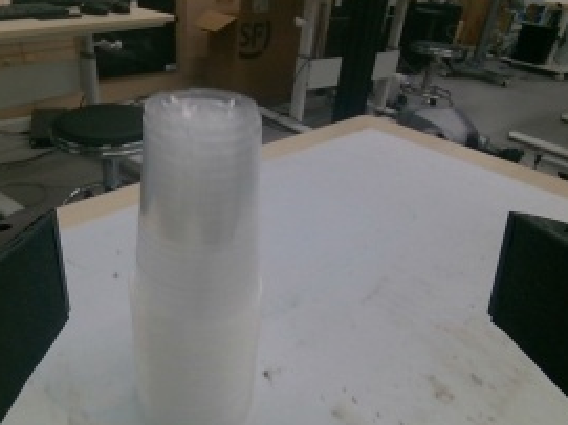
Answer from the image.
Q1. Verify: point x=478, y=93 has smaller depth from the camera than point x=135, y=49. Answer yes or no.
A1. no

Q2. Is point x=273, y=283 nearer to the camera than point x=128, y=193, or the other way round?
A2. point x=273, y=283

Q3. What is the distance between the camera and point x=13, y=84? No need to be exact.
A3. 5 feet

